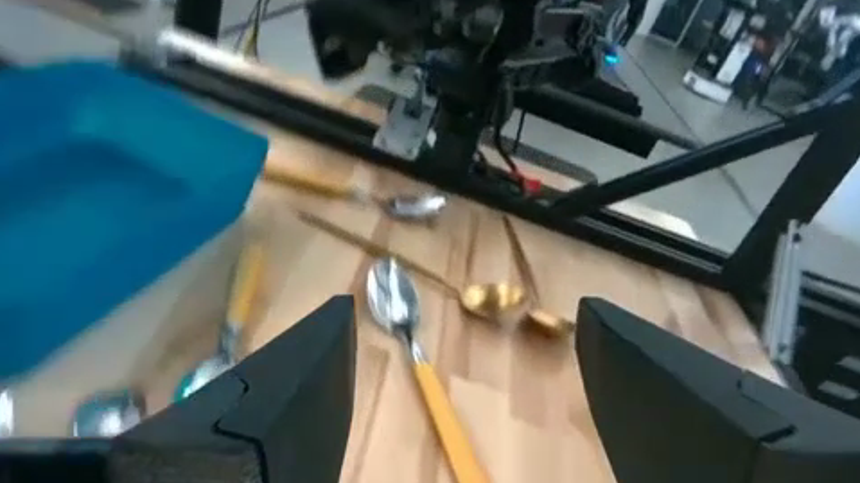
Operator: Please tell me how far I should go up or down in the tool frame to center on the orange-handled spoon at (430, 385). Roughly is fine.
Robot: 18 centimetres down
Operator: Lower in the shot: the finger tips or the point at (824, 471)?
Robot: the point at (824, 471)
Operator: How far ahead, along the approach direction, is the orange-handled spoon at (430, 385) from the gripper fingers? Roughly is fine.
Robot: 22 centimetres
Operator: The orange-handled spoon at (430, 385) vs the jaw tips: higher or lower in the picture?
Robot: lower
